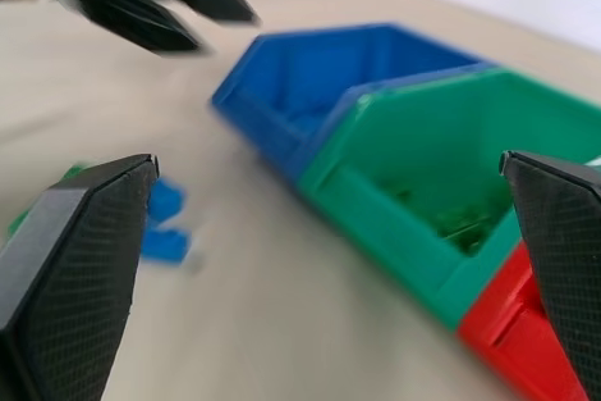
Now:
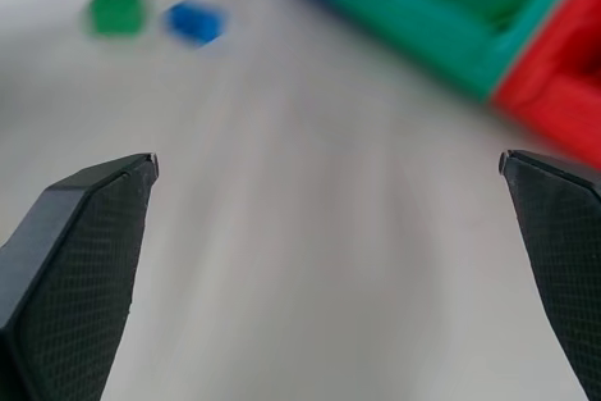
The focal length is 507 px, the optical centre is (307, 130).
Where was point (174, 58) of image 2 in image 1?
hidden
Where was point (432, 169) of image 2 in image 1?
out of view
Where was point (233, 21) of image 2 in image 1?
[194, 198]
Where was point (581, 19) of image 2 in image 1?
hidden
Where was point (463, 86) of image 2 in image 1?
[430, 306]
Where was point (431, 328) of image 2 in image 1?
out of view
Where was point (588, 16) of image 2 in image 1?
hidden
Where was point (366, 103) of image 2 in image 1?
[324, 312]
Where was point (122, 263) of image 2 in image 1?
on the gripper
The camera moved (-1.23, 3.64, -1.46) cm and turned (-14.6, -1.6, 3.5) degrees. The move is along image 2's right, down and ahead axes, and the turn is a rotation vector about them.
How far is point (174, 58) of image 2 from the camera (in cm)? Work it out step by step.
In image 1: hidden, so can't triangulate
Depth ≈ 29.5 cm
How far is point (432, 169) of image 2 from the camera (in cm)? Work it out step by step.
In image 1: out of view, so can't triangulate
Depth ≈ 22.7 cm
